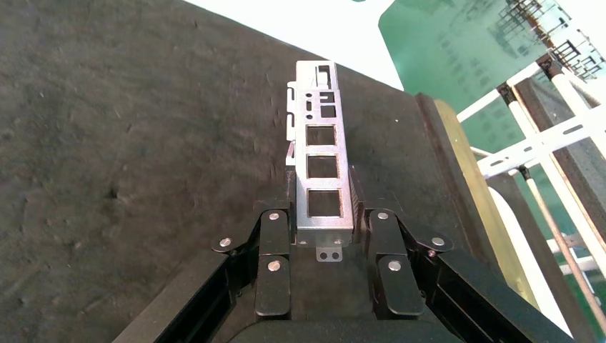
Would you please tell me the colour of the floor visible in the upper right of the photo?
Green
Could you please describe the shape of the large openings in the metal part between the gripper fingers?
Roughly square
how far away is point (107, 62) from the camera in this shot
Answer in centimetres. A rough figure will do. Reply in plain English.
Maybe 17 cm.
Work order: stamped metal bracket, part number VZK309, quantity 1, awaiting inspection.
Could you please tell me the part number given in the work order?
VZK309
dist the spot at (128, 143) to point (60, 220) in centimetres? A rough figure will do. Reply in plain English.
About 5 cm, straight-line.
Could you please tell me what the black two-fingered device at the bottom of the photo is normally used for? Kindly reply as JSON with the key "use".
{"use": "gripping and holding objects"}
